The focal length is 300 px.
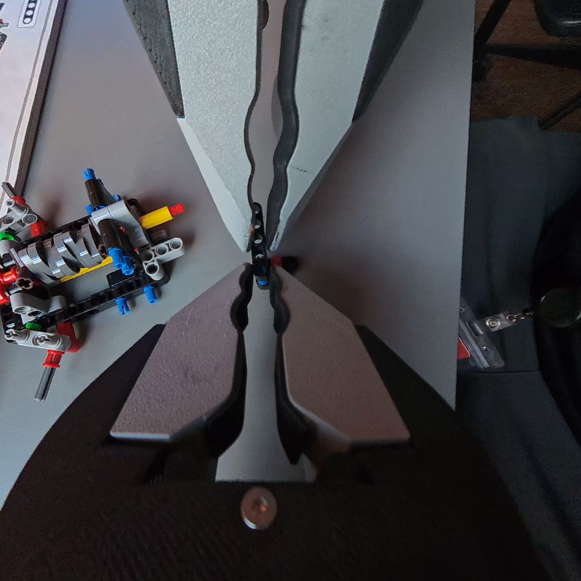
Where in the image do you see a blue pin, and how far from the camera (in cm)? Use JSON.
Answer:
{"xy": [261, 279], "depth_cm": 14.7}

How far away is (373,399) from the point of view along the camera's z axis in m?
0.074

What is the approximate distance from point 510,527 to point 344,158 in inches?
7.16

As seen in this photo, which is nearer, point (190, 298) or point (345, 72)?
point (345, 72)

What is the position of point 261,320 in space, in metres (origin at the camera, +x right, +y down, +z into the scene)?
(-0.017, 0.016, 0.162)

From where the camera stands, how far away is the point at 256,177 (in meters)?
0.186

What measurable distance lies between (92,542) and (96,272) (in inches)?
6.15

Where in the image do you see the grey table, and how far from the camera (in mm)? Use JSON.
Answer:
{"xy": [390, 248], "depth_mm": 175}

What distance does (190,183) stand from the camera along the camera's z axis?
184mm

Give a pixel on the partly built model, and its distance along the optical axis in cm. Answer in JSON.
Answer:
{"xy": [77, 267], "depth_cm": 14.7}

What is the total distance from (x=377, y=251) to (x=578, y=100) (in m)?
1.117

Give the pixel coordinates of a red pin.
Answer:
(277, 260)

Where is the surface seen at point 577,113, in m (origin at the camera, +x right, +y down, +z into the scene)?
(0.863, -0.538, 1.023)

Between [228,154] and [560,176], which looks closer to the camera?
[228,154]

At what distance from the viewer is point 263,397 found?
0.151 m

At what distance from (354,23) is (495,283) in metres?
0.265

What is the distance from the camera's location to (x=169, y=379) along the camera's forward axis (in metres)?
0.074

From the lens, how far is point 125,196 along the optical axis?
0.592 ft

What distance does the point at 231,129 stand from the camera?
10.4 centimetres

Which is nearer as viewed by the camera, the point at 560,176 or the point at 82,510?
the point at 82,510

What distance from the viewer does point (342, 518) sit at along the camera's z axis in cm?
4.9
